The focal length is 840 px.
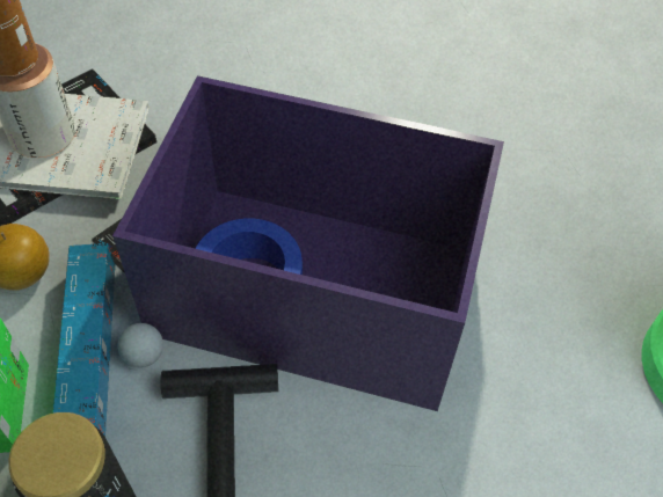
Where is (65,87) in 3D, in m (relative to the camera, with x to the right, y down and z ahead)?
(-0.323, -0.196, 1.016)

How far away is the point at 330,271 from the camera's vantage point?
0.884 metres

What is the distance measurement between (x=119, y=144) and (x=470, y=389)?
0.474 meters

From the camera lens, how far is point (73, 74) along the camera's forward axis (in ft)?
3.440

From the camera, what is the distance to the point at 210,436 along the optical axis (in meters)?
0.756

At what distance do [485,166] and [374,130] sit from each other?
0.360 ft

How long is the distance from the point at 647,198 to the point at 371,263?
331 millimetres

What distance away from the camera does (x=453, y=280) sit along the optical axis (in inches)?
34.69

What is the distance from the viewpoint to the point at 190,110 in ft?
2.606

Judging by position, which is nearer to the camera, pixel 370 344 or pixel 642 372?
pixel 370 344

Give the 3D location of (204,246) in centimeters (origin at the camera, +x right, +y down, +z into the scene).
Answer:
(-12.8, -0.2, 84.1)

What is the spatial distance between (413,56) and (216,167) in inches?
12.98

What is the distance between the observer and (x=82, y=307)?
2.647 ft

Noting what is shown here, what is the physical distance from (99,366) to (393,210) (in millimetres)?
338

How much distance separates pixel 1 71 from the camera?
0.841m

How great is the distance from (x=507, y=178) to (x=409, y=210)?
156 millimetres

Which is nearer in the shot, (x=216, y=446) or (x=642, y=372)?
(x=216, y=446)

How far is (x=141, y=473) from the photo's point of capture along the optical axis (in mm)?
758

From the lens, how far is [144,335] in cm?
79.1

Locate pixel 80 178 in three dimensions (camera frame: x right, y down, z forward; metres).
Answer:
(-0.276, -0.077, 0.919)
